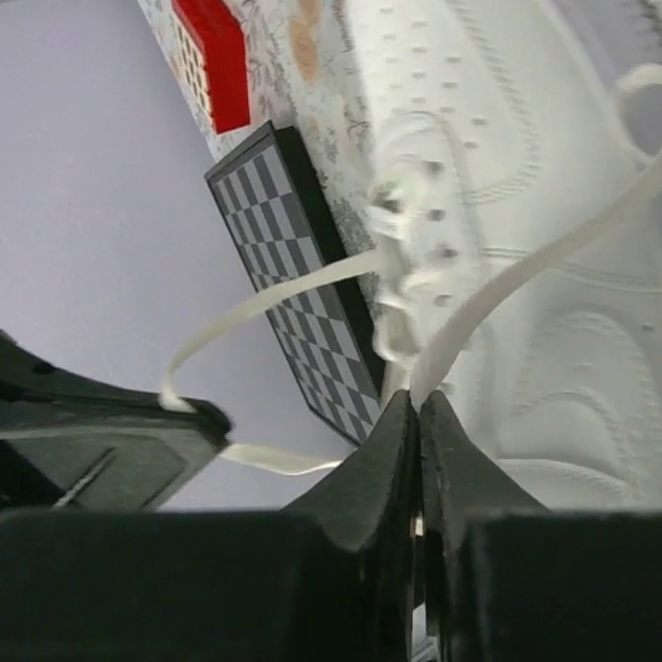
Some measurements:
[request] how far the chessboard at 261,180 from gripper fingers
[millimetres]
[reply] Looks like 415 millimetres.
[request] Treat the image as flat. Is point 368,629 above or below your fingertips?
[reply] In the image, point 368,629 is below the fingertips.
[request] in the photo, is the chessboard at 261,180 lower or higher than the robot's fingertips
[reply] In the photo, the chessboard at 261,180 appears higher than the robot's fingertips.
